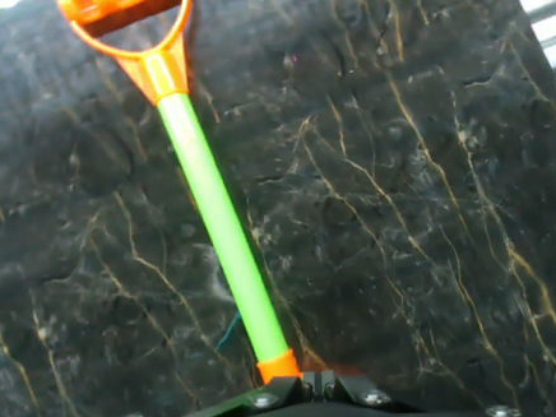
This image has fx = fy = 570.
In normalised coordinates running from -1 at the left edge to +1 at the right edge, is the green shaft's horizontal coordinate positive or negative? negative
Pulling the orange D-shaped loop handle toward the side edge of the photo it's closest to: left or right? left
